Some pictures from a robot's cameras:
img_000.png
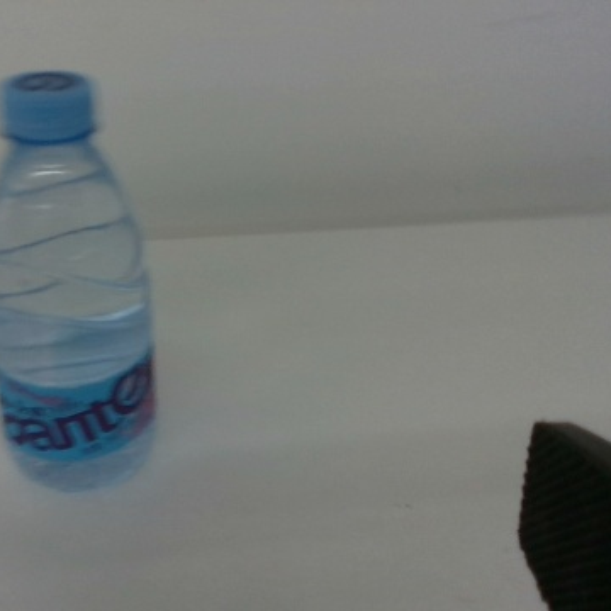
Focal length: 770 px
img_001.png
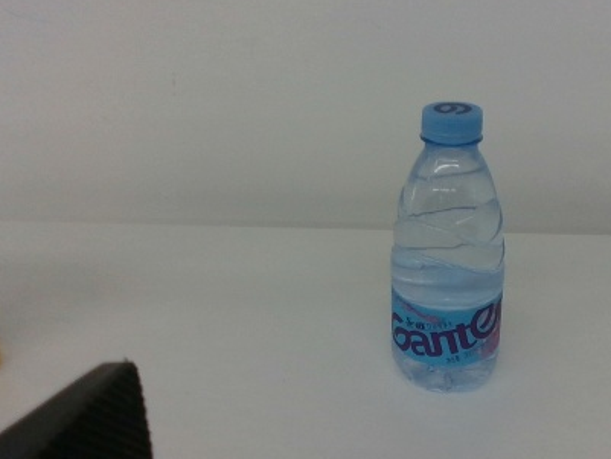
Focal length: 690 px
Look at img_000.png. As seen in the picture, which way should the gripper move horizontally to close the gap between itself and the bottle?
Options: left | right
left
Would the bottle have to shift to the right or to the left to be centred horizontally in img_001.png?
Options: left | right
left
